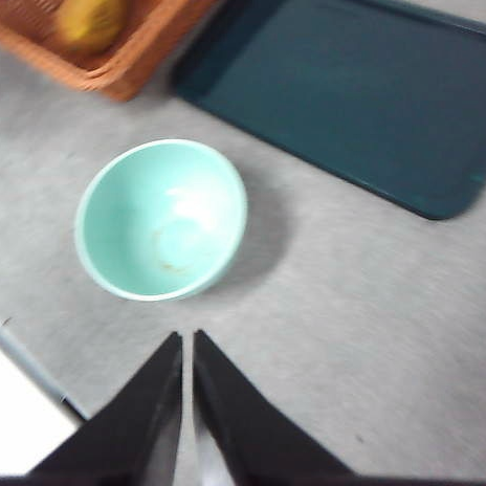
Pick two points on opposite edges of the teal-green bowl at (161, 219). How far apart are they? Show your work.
Actual span ≈ 12.2 cm
Opposite edges: (75, 220), (245, 220)
Span in pixels = 245 − 75 = 170 px
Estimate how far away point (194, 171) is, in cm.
36.2
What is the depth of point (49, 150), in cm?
44.4
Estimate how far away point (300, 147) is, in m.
0.367
